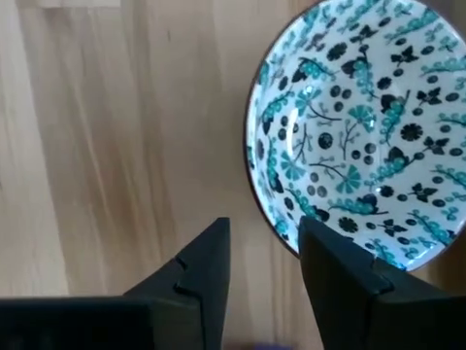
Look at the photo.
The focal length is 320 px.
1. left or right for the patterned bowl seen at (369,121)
right
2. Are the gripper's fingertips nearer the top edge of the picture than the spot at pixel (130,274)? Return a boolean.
true
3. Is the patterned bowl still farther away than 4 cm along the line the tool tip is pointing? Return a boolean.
true
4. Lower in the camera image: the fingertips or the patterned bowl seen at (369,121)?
the fingertips
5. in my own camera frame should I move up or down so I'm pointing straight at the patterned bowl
up
